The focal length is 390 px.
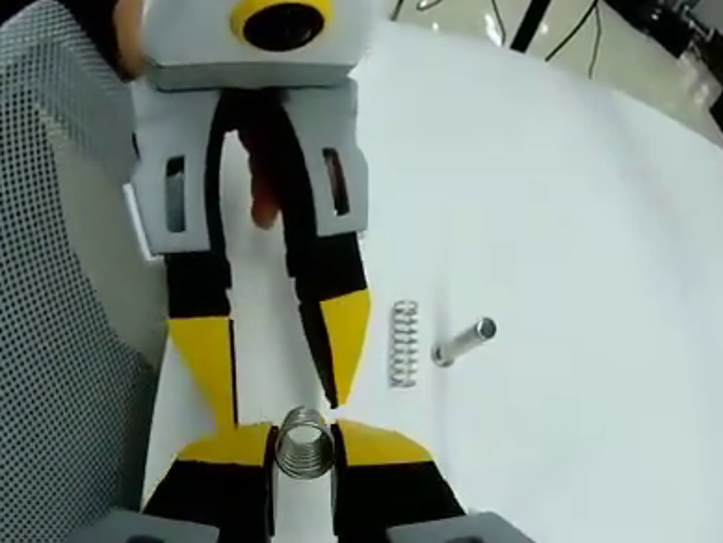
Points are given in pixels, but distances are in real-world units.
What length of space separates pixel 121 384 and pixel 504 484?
0.816 ft

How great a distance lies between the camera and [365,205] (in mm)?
148

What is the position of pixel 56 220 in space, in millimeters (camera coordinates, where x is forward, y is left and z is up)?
(157, 155, 26)

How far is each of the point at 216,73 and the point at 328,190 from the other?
0.189 ft

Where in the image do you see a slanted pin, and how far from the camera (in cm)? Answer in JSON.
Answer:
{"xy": [465, 343], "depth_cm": 20.3}

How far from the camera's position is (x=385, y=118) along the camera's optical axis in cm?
32.4

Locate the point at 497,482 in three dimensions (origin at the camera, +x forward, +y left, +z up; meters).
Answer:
(0.212, -0.091, -0.131)

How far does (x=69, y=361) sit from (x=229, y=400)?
0.385 ft

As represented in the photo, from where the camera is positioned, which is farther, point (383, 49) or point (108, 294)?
point (383, 49)

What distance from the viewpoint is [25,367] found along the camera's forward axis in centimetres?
13.6

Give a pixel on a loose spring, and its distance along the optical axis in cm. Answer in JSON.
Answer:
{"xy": [406, 346], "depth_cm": 23.7}

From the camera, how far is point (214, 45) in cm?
9.2

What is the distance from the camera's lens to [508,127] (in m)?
0.35

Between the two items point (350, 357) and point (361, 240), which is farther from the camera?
point (361, 240)

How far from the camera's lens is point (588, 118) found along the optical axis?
0.41 meters

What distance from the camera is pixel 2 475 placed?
10.8 cm

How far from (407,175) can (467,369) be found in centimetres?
15.0

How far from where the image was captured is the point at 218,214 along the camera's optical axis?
0.13 meters

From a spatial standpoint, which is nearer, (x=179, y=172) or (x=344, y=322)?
(x=179, y=172)
